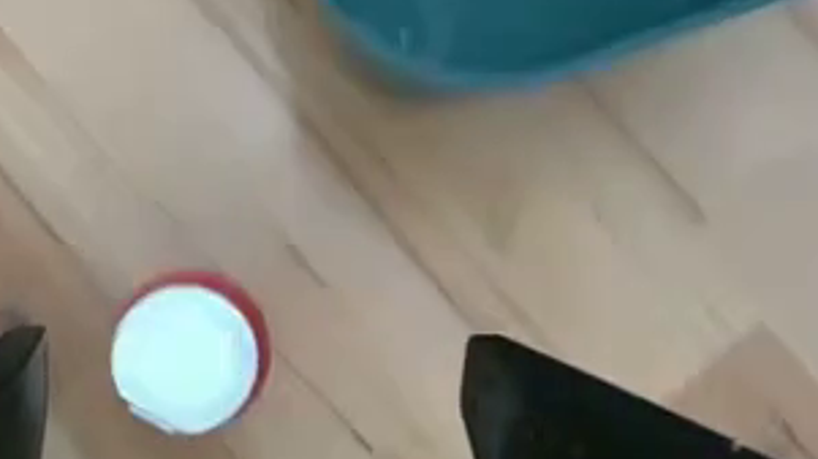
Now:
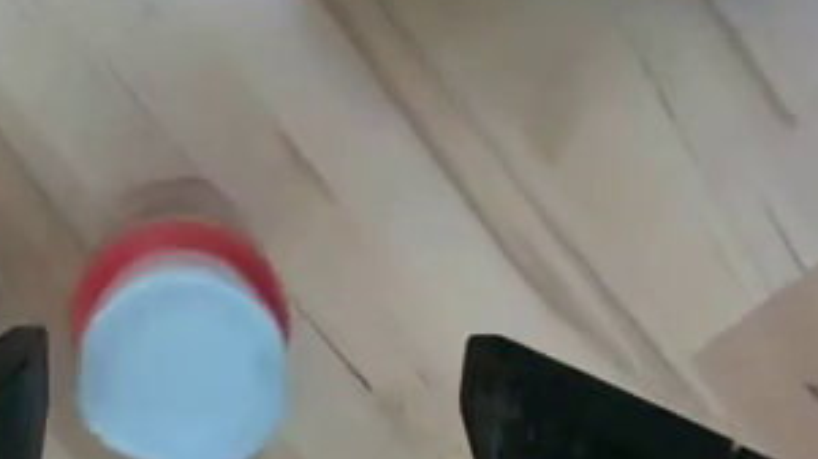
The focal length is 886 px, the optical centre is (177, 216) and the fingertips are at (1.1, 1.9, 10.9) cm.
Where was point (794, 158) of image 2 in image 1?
[708, 242]
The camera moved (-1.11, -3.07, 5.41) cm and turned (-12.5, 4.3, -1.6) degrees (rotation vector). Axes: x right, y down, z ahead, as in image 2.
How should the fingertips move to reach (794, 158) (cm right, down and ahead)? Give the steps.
Same point in image 1: (708, 242)
Lens distortion: small
Without the rotation = (708, 242) rotated by (12.5, -4.3, 1.6) degrees = (630, 63)
Shift in x = 630 - 794 = -164 px
Pixels from centre = 630 - 177 = 453 px
Depth = (focal length × move right - pixels from centre × move ahead) / shift = (886 × (-1.11) - 453 × 5.41) / (-164) = (-983.46 - 2450.73) / (-164) = -3434.19 / (-164) = 20.9 cm
Right of the camera ≈ 14.8 cm
Down from the camera ≈ -1.4 cm
Offset = (right, down, depth) - fingertips = (14.8, -1.4, 20.9) - (1.1, 1.9, 10.9) = (13.7, -3.3, 10.0) cm
Between the fingers? no
